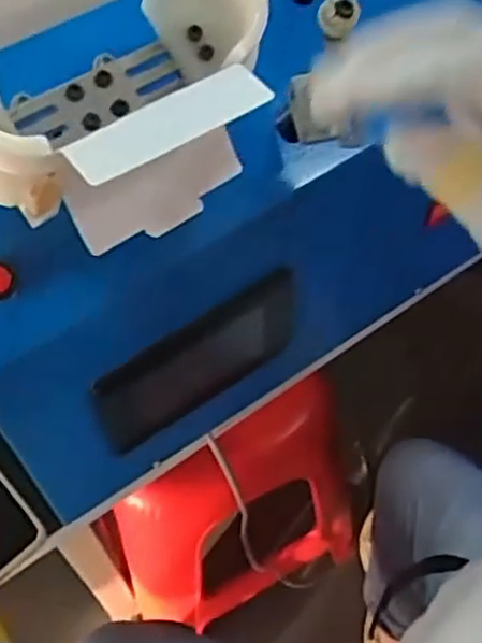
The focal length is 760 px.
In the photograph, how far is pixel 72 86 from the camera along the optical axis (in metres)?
0.34

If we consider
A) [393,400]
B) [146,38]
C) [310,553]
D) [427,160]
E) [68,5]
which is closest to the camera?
[427,160]

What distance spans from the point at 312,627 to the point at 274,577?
132mm

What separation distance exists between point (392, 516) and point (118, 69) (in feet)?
1.81

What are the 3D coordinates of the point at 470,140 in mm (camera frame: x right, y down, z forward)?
(80, -63, 268)

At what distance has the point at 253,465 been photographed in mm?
898

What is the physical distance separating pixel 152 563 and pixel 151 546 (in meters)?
0.03

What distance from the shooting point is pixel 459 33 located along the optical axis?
26.9 centimetres

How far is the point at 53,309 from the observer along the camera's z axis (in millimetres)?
375

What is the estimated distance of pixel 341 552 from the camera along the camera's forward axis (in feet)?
3.85

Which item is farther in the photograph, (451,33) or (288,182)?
(288,182)

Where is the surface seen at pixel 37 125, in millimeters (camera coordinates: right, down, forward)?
(-90, -86, 330)

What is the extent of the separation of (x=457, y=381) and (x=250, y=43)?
1233mm

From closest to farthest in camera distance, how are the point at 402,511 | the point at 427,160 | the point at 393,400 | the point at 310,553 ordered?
the point at 427,160
the point at 402,511
the point at 310,553
the point at 393,400

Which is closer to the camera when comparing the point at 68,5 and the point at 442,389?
the point at 68,5

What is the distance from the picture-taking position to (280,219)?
0.42 metres

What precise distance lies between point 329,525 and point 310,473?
0.688ft

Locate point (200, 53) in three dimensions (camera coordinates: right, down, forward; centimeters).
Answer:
(-1.9, -12.3, 34.7)

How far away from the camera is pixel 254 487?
35.80 inches

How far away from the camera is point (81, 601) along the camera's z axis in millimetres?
1141

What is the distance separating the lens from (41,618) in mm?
1169

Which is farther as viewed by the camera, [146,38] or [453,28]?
[146,38]

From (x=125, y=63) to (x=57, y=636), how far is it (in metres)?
1.02
